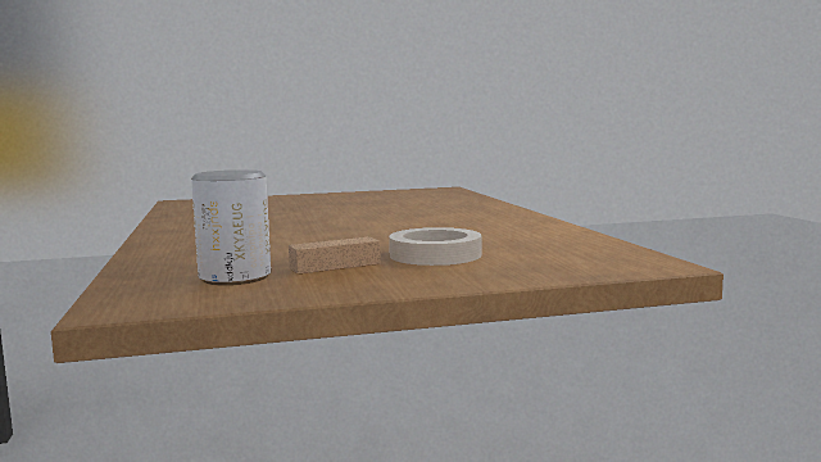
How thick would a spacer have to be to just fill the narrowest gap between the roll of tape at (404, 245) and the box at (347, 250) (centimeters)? Approximately 2 cm
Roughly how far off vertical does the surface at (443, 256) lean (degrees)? Approximately 0 deg
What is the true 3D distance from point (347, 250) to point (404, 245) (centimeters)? Approximately 7 cm
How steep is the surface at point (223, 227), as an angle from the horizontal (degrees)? Approximately 90 deg
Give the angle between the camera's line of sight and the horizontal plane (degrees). Approximately 10 deg
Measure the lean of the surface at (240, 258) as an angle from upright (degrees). Approximately 0 deg
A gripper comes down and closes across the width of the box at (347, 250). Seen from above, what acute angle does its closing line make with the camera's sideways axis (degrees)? Approximately 64 deg
